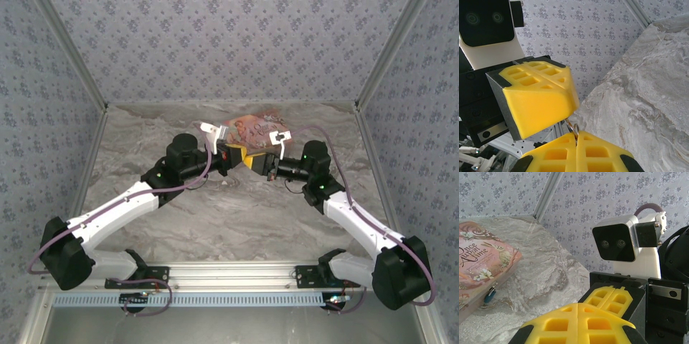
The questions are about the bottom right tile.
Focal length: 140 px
Which has more distance from the camera: point (649,264) or point (534,289)? Return JSON.

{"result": "point (534,289)"}

Given the blue padlock located at (489,295) and point (512,254), return the one farther from the camera. Return JSON.

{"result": "point (512,254)"}

Estimate the camera's range to point (566,183). Give it in centimeters. Return JSON.

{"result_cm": 69.4}

Tell me the depth offset from point (505,287) to point (570,284). Give it in centimeters. Return JSON.

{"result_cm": 15.1}

